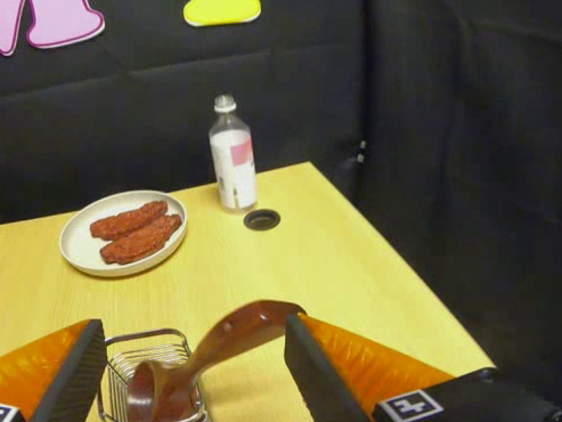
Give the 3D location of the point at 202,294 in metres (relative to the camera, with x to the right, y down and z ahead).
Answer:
(-0.088, 0.114, 0.418)

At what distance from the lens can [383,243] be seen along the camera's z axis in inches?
18.71

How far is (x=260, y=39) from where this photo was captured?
2.206 feet

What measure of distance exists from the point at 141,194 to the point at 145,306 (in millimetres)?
253

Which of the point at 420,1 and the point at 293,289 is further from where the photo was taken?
the point at 420,1

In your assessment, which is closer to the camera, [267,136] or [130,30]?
[130,30]

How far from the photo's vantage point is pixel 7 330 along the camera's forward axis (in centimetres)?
34.5

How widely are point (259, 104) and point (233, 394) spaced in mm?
635

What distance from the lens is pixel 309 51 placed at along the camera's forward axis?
73.3 cm

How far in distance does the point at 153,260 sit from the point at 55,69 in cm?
44.3

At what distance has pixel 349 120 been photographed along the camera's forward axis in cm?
87.7

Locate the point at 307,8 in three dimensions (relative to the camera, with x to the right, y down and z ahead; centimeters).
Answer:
(8.1, -48.1, 67.5)

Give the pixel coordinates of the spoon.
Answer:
[211,355]

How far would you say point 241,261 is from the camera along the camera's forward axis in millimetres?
467

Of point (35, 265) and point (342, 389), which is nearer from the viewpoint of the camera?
point (342, 389)

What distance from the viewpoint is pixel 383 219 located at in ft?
3.202

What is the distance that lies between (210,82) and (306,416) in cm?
65.8

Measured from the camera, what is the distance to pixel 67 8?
473 millimetres
